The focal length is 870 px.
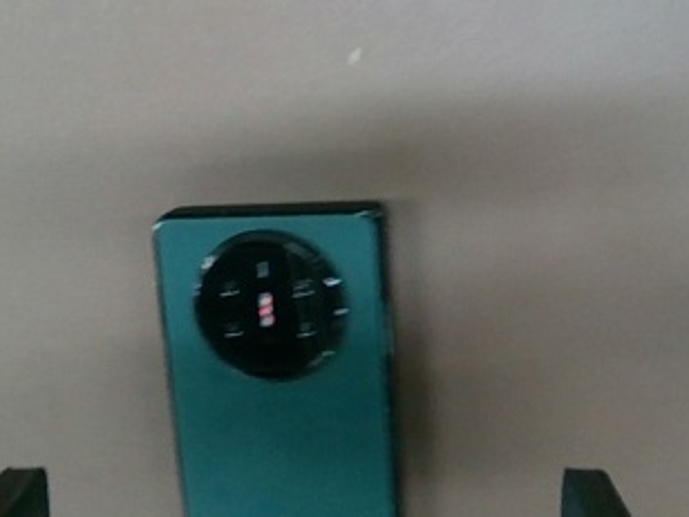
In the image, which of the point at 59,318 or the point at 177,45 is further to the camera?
the point at 59,318

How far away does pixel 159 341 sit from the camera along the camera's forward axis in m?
0.286

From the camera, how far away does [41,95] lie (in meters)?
0.269

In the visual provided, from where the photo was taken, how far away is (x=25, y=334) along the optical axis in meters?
0.292

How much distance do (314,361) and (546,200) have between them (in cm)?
8.4

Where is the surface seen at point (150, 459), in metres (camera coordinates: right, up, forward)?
(-0.064, -0.066, 0.298)

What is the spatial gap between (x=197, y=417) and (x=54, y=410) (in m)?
0.055

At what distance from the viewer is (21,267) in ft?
0.938

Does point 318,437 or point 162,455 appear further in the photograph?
point 162,455

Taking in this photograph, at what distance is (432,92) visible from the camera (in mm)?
249

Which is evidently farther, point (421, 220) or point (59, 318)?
point (59, 318)

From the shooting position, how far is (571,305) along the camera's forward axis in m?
0.260

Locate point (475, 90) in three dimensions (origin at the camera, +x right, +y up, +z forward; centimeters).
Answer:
(3.8, 4.9, 24.7)

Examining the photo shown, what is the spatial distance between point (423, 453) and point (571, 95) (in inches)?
4.76

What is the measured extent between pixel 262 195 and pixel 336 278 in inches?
1.38

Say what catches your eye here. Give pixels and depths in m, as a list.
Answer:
- green phone (282, 466): 0.278 m

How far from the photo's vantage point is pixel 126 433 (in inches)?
11.67

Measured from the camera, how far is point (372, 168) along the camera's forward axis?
259 millimetres
